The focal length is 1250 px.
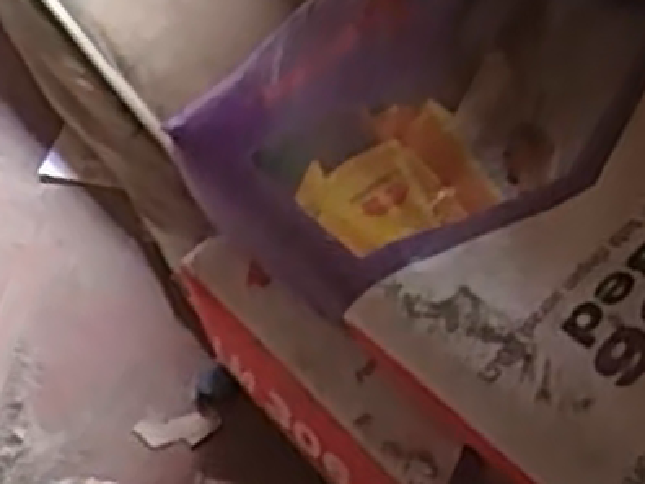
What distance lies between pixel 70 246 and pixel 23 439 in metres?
0.199

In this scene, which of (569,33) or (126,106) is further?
(126,106)

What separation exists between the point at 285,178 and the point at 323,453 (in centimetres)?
20.3

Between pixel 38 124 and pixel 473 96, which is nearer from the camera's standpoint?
pixel 473 96

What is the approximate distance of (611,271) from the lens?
714mm

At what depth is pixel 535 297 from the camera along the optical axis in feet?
2.371

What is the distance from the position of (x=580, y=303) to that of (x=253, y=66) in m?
0.349

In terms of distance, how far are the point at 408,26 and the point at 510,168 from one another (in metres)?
0.176

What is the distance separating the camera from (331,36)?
92.3 cm

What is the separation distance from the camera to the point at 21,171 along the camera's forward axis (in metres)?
1.221

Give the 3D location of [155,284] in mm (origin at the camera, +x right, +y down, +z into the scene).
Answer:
(-149, 38, 1126)

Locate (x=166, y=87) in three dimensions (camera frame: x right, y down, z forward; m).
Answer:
(-0.141, -0.141, 1.148)

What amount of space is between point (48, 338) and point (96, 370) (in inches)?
2.40

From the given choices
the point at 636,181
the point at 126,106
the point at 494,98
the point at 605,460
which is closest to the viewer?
the point at 605,460

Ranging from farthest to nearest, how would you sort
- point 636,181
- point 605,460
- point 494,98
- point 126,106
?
point 126,106 > point 494,98 > point 636,181 > point 605,460

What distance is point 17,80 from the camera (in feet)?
4.227

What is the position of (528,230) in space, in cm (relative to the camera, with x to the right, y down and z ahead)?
(12.5, -0.7, 75.7)

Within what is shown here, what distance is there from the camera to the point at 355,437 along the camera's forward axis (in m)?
0.874

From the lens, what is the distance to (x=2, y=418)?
1.041 metres

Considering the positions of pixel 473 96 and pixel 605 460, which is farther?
pixel 473 96

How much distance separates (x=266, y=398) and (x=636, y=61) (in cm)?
36.3

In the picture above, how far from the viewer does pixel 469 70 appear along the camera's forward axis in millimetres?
852

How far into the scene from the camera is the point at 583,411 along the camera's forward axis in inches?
26.89
